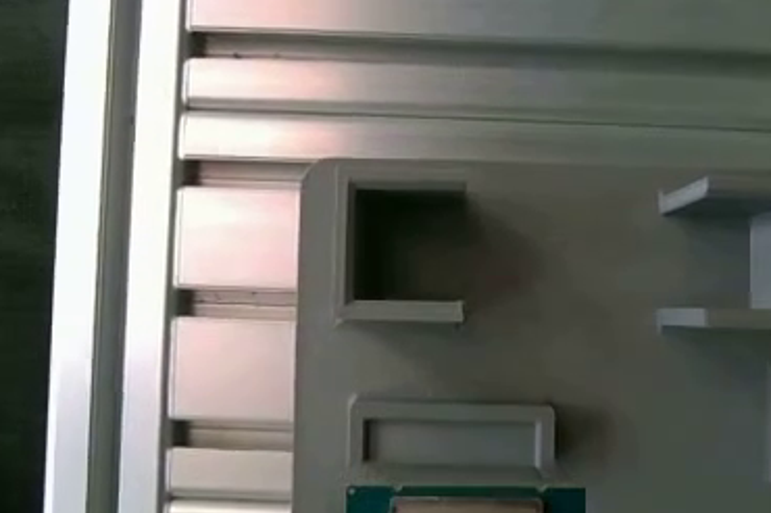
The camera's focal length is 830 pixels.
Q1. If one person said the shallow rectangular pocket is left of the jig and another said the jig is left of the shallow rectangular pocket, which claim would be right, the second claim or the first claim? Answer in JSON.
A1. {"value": "the first claim"}

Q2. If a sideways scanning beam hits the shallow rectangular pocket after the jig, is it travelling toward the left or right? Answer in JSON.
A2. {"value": "left"}

